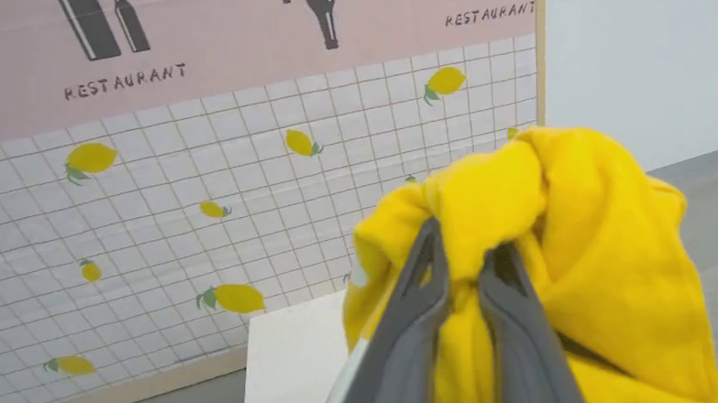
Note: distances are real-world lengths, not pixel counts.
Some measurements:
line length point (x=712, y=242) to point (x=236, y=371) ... 122.3 cm.
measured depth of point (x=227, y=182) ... 83.1 cm.
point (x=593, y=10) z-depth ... 94.7 cm.
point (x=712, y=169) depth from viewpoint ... 126.8 cm.
